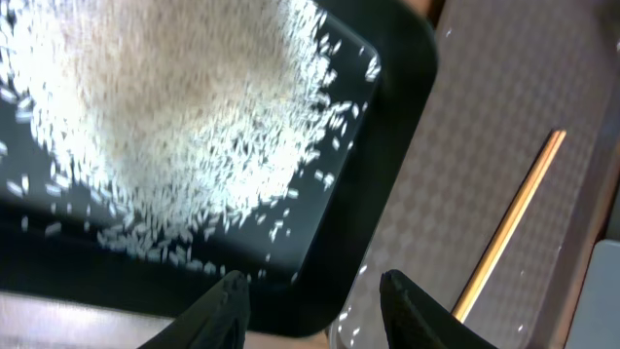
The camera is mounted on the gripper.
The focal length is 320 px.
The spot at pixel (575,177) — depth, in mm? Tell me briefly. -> 350 millimeters or so.
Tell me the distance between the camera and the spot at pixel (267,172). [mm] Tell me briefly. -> 188 millimeters, roughly.
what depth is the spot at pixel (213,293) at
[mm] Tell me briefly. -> Close to 76 millimeters.
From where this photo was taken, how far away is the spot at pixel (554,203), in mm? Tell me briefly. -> The depth is 338 millimeters.
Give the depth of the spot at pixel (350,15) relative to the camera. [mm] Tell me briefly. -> Its depth is about 190 millimeters.
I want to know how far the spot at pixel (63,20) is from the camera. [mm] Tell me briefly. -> The spot at pixel (63,20) sits about 137 millimeters away.
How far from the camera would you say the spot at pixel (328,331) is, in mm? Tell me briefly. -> Depth: 224 millimeters.
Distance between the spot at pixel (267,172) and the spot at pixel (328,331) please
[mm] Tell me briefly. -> 125 millimeters or so.
